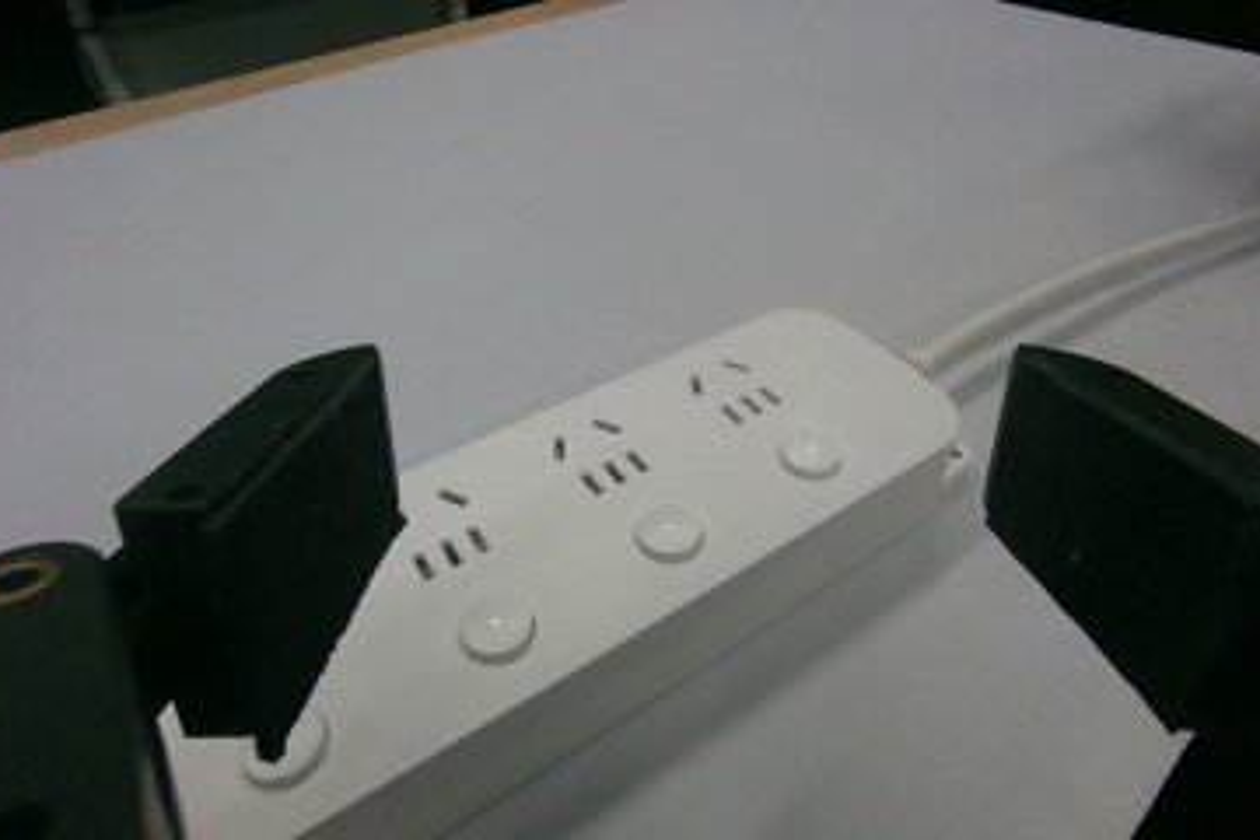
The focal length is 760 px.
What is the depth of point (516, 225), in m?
0.334
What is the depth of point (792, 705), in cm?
17.2
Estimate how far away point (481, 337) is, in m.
0.274
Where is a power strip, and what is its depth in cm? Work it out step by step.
Position in the image: (649, 516)
Edges: (462, 451), (631, 713)
Size in the image = sqrt((631 - 462)**2 + (713 - 451)**2) = 312 px
Physical size ~ 7.3 cm
Distance from the camera = focal length * physical size / size in the image = 760 * 7.3 / 312 = 17.8 cm
